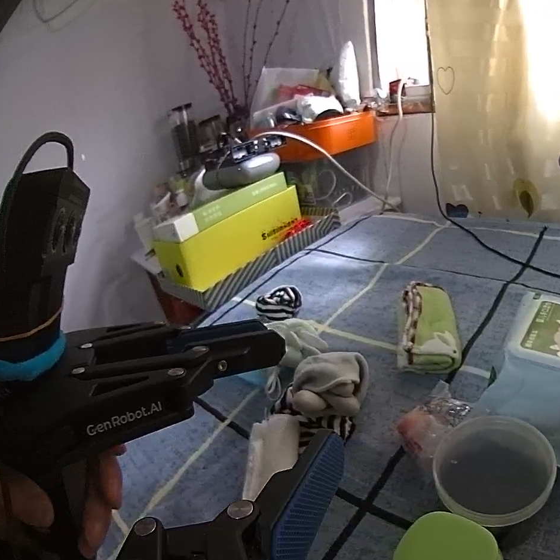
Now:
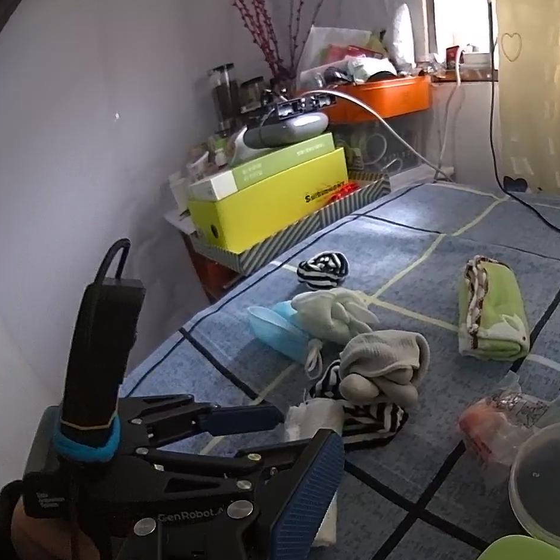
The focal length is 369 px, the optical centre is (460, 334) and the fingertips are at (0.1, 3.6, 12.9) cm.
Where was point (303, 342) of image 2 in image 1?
[263, 368]
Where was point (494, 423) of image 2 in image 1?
[425, 425]
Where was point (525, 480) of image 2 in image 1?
[446, 467]
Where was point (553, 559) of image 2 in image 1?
[470, 530]
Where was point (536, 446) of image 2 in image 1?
[457, 439]
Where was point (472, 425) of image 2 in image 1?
[407, 428]
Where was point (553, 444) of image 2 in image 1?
[471, 437]
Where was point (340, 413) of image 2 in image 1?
[297, 427]
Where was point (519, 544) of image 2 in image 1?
[439, 519]
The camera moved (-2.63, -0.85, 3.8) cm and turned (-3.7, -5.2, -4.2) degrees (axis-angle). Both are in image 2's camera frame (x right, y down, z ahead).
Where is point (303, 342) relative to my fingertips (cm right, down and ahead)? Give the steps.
In image 1: (263, 368)
Lens distortion: too large to triangulate
Estimated depth ≈ 30.0 cm
Right of the camera ≈ -13.7 cm
Down from the camera ≈ 0.6 cm
Offset = (right, down, depth) - fingertips = (-13.7, 0.6, 30.0) - (0.1, 3.6, 12.9) = (-13.8, -3.0, 17.1) cm
Is that point where the fingertips would close? no
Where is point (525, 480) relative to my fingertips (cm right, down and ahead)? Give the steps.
In image 1: (446, 467)
Lens distortion: too large to triangulate
Estimated depth ≈ 16.6 cm
Right of the camera ≈ 3.1 cm
Down from the camera ≈ 7.0 cm
Offset = (right, down, depth) - fingertips = (3.1, 7.0, 16.6) - (0.1, 3.6, 12.9) = (3.0, 3.4, 3.7) cm
Is that point where the fingertips would close? no
